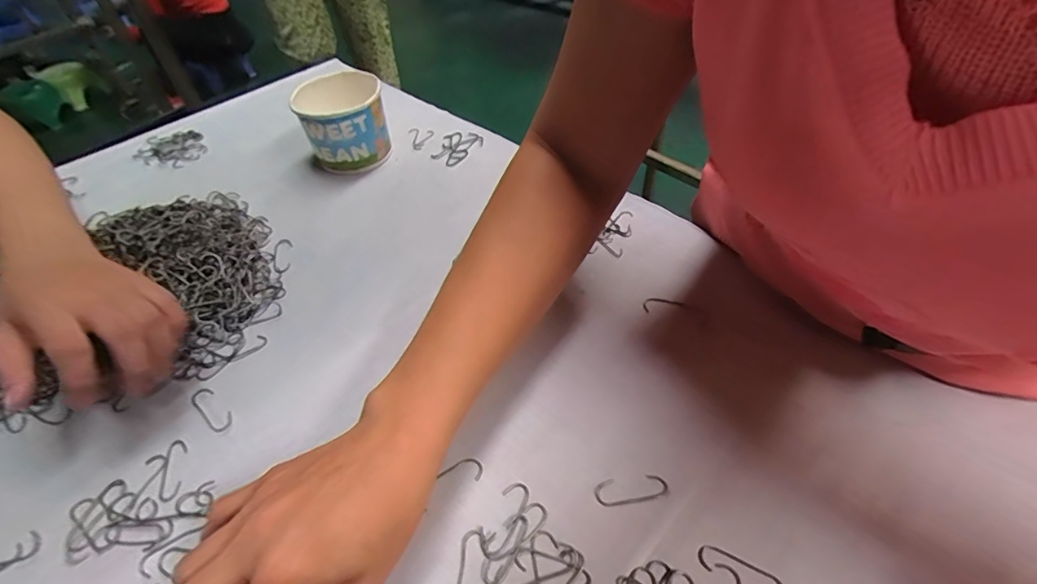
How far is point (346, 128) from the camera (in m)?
0.489
